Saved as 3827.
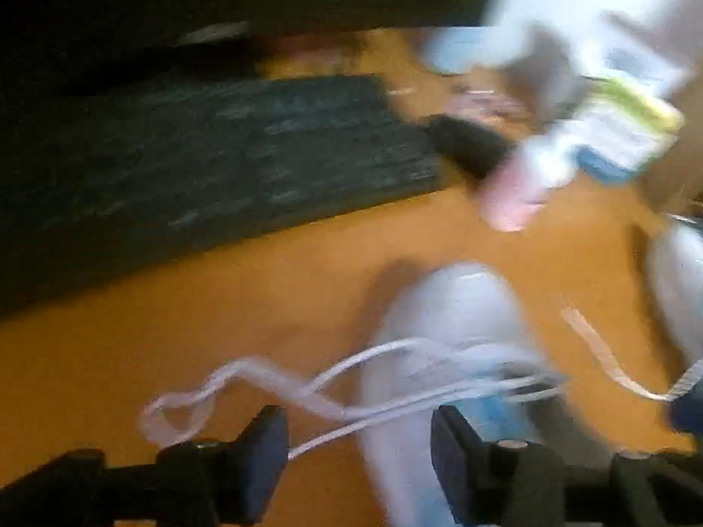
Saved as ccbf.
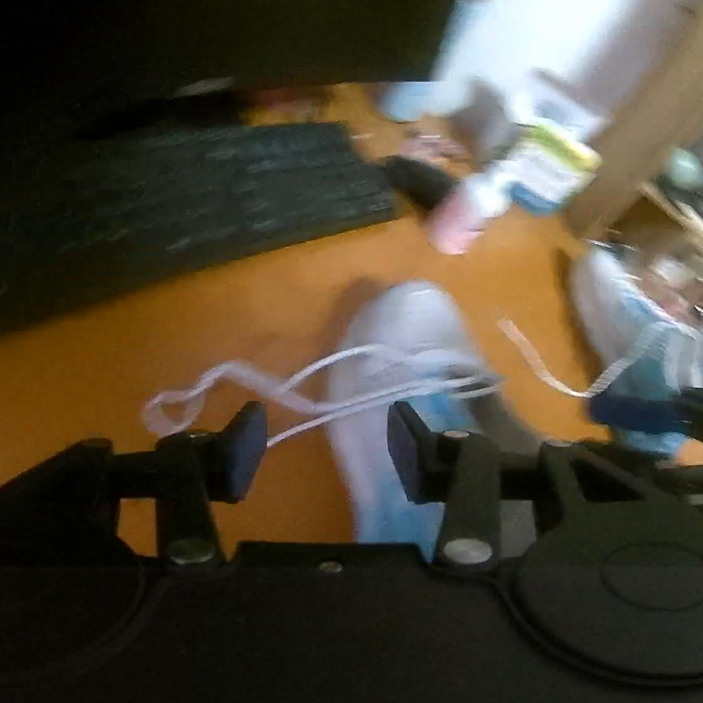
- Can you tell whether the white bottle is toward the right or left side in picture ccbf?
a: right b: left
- a
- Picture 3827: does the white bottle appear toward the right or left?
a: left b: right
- b
